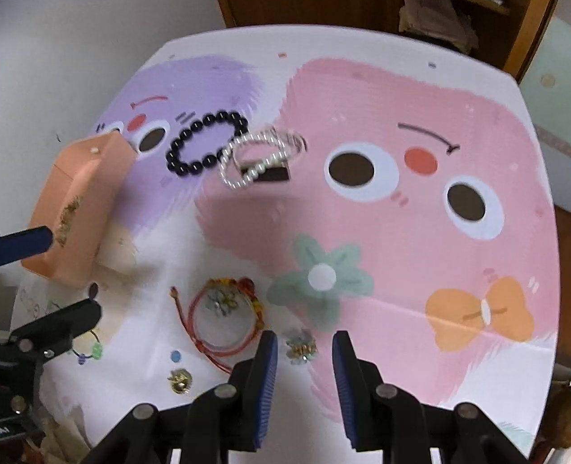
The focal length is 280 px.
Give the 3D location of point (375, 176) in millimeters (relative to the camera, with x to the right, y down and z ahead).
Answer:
(79, -50, 230)

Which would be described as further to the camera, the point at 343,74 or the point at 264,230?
the point at 343,74

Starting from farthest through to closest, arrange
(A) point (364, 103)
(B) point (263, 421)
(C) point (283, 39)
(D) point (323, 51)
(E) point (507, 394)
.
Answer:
(C) point (283, 39)
(D) point (323, 51)
(A) point (364, 103)
(E) point (507, 394)
(B) point (263, 421)

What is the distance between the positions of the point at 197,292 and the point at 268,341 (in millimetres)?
126

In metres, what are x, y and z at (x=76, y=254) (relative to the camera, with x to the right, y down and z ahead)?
(-0.214, 0.015, 0.221)

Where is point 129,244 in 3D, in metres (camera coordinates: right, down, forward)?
(-0.157, 0.008, 0.244)

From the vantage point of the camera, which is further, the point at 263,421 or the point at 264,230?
the point at 264,230

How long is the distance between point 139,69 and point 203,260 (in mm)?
450

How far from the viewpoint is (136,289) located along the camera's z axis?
22.2 centimetres

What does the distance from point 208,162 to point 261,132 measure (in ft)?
0.190

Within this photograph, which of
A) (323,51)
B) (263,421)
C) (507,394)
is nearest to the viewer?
(263,421)

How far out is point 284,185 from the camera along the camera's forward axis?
23.9 cm

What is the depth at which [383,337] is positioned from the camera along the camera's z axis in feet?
0.576

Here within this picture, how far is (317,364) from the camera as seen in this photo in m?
0.175

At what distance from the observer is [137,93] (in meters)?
0.367

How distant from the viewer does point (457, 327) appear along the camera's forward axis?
0.168 metres

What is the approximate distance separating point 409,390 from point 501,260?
136 mm

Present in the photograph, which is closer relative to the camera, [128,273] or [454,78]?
[128,273]

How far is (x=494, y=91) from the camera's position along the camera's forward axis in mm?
267

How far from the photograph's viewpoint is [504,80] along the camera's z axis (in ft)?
0.905

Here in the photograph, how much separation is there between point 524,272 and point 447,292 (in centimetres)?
8.9

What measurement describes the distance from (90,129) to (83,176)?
0.124 metres

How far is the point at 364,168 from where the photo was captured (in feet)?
0.772
